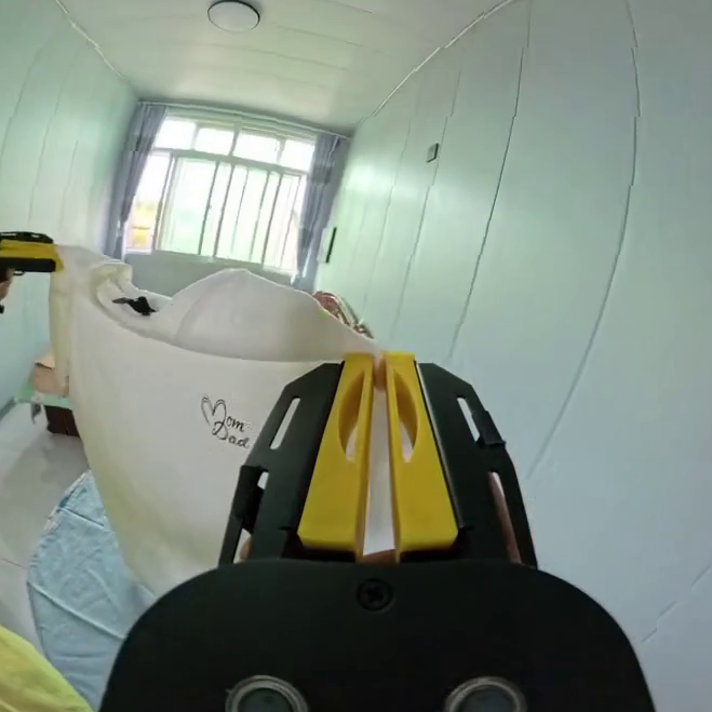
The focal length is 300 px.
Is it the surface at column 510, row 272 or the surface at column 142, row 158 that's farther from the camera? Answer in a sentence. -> Comparing the surface at column 142, row 158 and the surface at column 510, row 272, the more distant object is the surface at column 142, row 158.
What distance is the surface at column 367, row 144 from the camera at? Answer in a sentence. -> The surface at column 367, row 144 appears at a camera distance of 2.9 m.
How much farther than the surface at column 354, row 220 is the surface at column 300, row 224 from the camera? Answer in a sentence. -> Along the optical axis, the surface at column 300, row 224 is offset behind the surface at column 354, row 220 by 1.0 m.
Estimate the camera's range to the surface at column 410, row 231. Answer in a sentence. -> By my estimate, the surface at column 410, row 231 is 2.0 m from the camera.
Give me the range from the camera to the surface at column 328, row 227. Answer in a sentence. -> The surface at column 328, row 227 lies at roughly 4.0 m from the camera.
